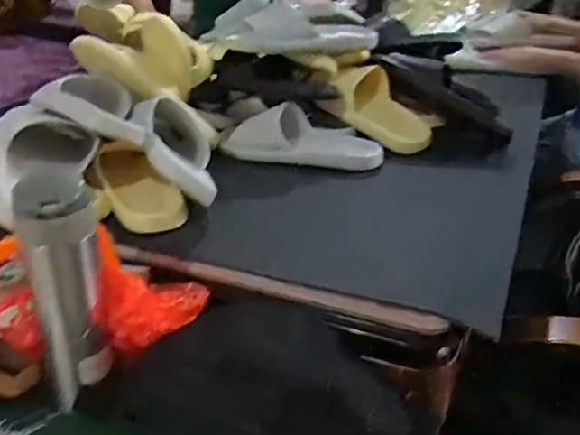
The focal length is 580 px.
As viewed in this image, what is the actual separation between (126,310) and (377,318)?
0.235 m

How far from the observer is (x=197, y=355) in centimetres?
50.7

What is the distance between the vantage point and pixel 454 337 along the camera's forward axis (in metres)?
0.531

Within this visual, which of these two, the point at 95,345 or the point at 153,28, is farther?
the point at 153,28

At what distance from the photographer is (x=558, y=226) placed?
1.378 m

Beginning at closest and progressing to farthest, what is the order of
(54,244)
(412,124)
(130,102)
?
(54,244), (130,102), (412,124)

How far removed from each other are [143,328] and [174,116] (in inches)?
14.32

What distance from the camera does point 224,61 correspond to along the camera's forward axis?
2.965ft

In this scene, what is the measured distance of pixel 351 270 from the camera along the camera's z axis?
1.218 meters

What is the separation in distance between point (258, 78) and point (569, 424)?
0.687 m

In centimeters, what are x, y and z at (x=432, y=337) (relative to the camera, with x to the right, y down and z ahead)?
(13.0, 10.9, 53.2)

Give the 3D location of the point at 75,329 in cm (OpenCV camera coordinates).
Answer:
(-20.0, 10.5, 53.3)

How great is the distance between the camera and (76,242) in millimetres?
506

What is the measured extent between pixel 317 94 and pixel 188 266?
41.2 centimetres

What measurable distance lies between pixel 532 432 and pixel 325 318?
1.652ft

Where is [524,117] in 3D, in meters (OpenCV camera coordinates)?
(0.462, -0.197, 1.154)

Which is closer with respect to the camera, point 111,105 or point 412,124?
point 111,105

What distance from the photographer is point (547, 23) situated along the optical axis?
1337 mm

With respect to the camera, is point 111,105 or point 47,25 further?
point 47,25

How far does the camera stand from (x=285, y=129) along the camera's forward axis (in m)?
0.890

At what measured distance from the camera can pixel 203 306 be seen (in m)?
0.545

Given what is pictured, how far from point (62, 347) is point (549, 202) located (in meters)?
1.056

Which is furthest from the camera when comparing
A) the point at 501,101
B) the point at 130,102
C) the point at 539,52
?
the point at 539,52
